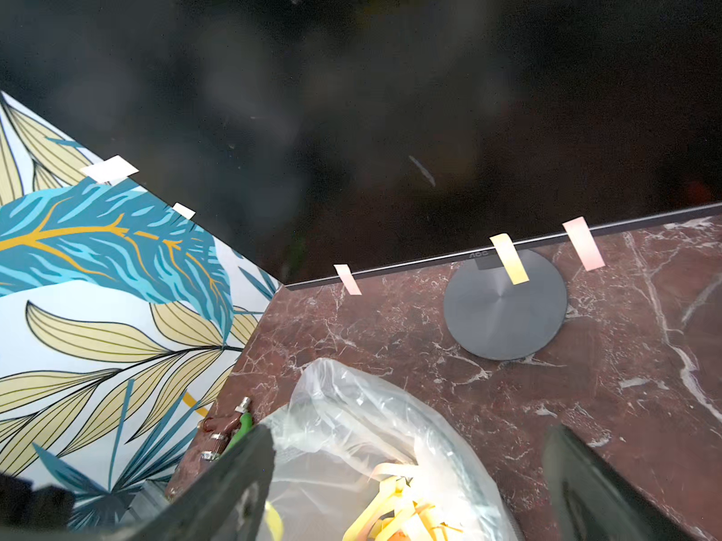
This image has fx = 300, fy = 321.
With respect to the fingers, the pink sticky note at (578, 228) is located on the right.
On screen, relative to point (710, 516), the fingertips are higher.
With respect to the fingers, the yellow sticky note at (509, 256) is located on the right.
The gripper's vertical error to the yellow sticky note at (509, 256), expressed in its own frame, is 0.06 m down.
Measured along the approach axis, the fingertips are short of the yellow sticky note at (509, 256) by 0.26 m.
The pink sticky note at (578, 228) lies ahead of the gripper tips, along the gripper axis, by 0.24 m.
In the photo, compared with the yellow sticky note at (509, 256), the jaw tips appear lower.
